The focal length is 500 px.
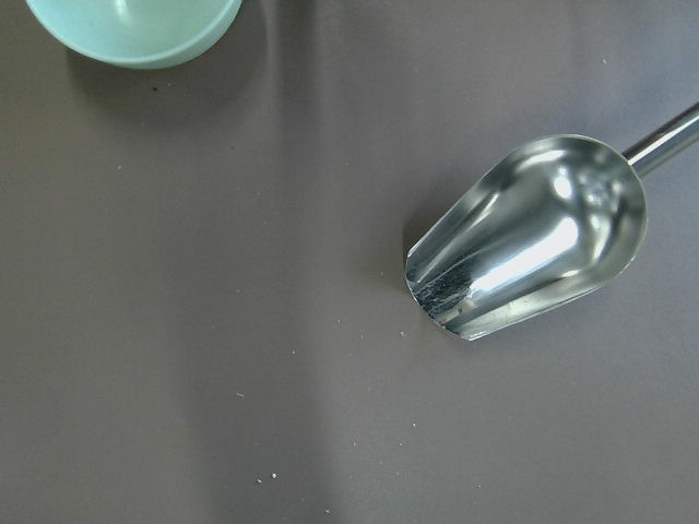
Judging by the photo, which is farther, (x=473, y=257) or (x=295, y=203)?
(x=295, y=203)

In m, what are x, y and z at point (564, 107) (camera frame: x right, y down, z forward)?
(0.142, -0.102, 0.337)

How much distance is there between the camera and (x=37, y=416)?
1.150 ft

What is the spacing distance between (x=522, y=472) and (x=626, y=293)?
0.462ft

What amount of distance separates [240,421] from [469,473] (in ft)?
0.527

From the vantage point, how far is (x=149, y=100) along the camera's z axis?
34.2 cm

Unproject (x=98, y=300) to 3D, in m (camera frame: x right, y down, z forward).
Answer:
(-0.173, 0.028, 0.347)

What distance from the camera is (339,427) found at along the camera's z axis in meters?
0.347

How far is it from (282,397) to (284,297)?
0.069 m

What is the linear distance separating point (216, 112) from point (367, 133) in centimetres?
10.3

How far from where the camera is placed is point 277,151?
0.341m

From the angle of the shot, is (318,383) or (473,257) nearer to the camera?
(473,257)

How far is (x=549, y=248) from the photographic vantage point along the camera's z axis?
1.032 feet

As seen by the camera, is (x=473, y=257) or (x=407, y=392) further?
(x=407, y=392)

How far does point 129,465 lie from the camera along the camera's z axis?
0.351 m

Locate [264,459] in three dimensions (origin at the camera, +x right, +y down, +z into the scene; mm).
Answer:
(-59, 137, 349)

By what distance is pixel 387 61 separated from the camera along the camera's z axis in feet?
1.109

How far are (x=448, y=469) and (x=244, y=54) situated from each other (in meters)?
0.315

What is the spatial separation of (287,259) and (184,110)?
0.402 feet

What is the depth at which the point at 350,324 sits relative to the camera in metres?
0.344

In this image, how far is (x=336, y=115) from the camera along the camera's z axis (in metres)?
0.340
